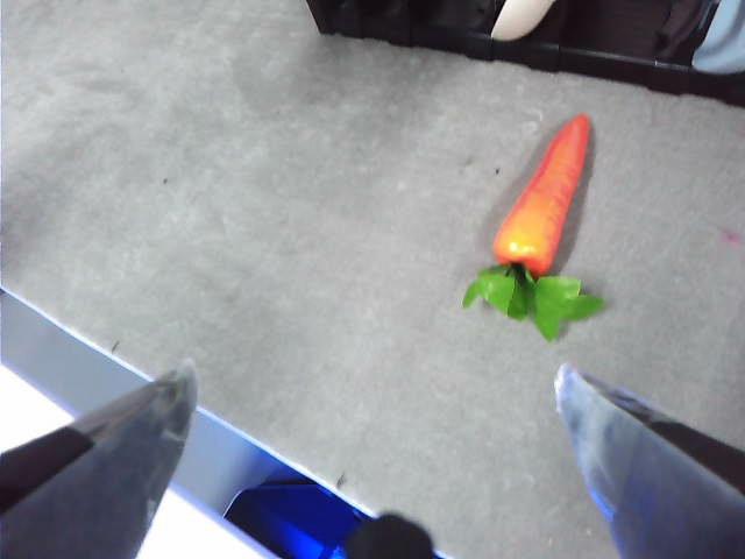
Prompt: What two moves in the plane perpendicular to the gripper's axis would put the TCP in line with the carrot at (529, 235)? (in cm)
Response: 9.4 centimetres right / 2.4 centimetres down

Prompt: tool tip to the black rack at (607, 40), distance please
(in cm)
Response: roughly 40.0 centimetres

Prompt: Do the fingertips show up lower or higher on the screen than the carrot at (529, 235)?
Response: lower

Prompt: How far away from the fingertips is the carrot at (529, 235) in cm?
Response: roughly 22.8 centimetres

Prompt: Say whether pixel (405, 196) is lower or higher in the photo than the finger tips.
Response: higher

